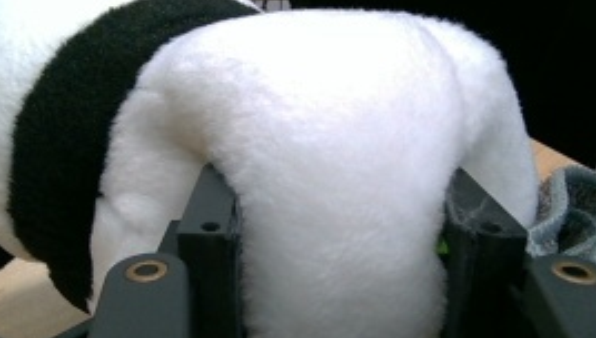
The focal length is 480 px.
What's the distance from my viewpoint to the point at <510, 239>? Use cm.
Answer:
I'd say 7.4 cm.
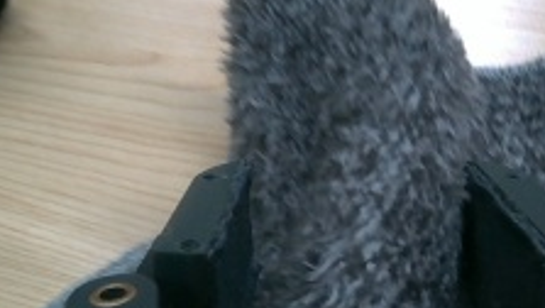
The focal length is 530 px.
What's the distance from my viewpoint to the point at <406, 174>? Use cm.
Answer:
I'd say 9.7 cm.
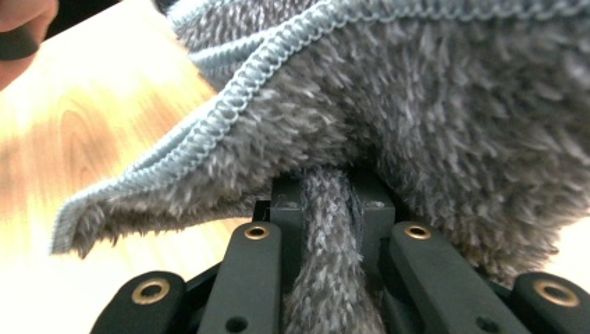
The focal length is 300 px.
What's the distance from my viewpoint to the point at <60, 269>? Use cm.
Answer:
I'd say 18.8 cm.
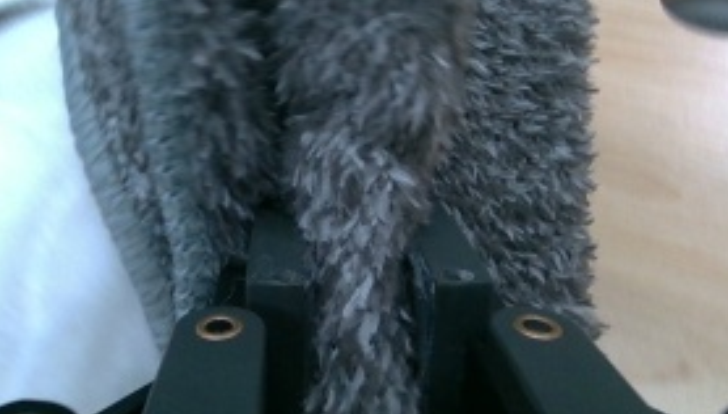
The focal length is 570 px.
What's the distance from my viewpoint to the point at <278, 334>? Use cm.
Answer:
I'd say 7.5 cm.
